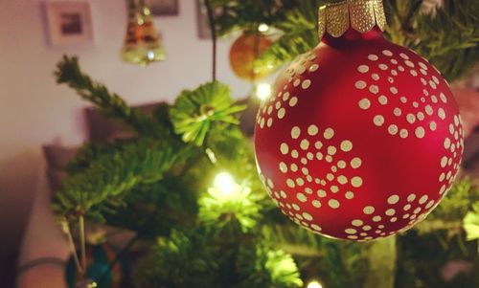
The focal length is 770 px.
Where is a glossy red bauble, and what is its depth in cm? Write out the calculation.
Position in the image: (358, 138)
Edges: (280, 207), (435, 69)
Size in pixels = √((435 − 280)² + (207 − 69)²) = 208 px
Actual size ≈ 6.0 cm
Depth = focal length × actual size / size in pixels = 770 × 6.0 / 208 = 22.2 cm
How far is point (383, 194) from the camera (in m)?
0.22
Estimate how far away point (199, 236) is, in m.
0.31
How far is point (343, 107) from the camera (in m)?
0.22
